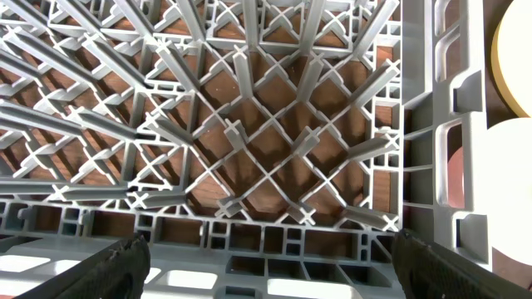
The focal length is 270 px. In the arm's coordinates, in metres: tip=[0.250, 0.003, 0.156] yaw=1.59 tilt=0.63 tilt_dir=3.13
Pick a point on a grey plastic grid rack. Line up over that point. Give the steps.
Grey plastic grid rack: pixel (52, 28)
Spot straight below the gripper: (261, 214)
Offset right in the picture ≈ -0.218 m
Offset up in the picture ≈ 0.183 m
Picture right, in the arm's axes = (cos(yaw), sin(yaw)) = (cos(1.59), sin(1.59)) = (-0.019, 1.000)
Picture up, in the arm's axes = (-sin(yaw), cos(yaw)) = (-1.000, -0.019)
Move = offset right · picture right + offset up · picture up = -0.218 · (-0.019, 1.000) + 0.183 · (-1.000, -0.019) = (-0.179, -0.221) m
Goal = tip + move = (0.250, 0.003) + (-0.179, -0.221) = (0.071, -0.218) m
Length of the move = √((-0.179)² + (-0.221)²) = 0.284 m
Lined up to begin with (within 0.02 m)? 0.284 ≥ 0.02, so no
